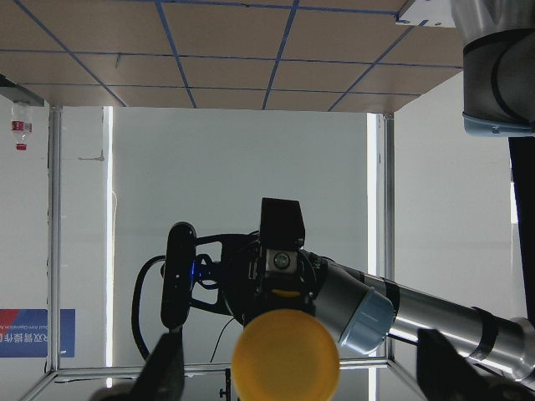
From the lens, the cap at pixel [285, 358] is about 149 millimeters away.
Pointing the fingers straight at the cap at pixel [285, 358] calls for a shift of 6 millimeters to the left and 2 millimeters down.
